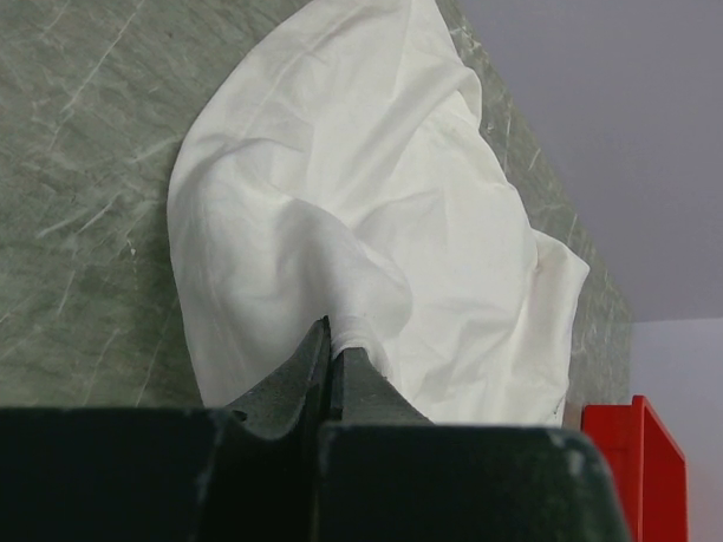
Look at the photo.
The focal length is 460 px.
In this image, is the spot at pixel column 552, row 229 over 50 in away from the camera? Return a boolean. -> False
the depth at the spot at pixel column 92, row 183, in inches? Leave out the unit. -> 8.3
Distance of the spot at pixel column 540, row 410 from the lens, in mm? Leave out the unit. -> 452
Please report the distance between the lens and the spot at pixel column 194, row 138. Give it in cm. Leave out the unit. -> 24.6
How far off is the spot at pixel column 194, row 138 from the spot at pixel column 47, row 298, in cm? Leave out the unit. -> 10.8
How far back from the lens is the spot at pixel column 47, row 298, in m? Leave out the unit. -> 0.192
